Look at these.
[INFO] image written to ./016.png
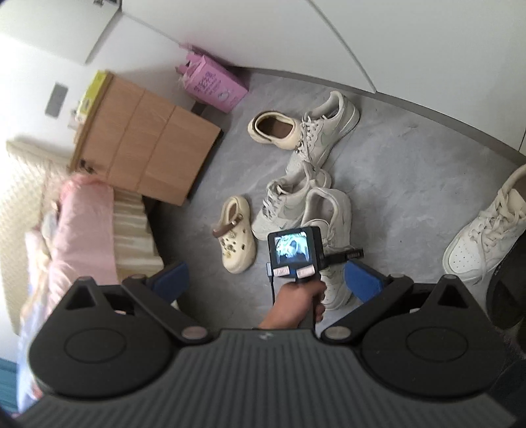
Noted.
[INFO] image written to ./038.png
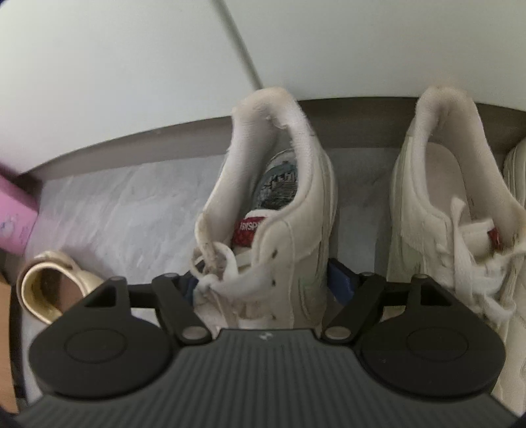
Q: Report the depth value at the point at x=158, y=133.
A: about 0.272 m
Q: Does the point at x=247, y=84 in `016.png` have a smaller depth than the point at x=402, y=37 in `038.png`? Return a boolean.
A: false
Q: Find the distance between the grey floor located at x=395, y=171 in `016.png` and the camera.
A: about 0.513 m
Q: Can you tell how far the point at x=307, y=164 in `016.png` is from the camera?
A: about 0.577 m
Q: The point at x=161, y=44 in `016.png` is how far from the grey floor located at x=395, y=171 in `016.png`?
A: about 1.235 m
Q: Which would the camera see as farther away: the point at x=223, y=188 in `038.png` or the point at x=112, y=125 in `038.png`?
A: the point at x=112, y=125 in `038.png`
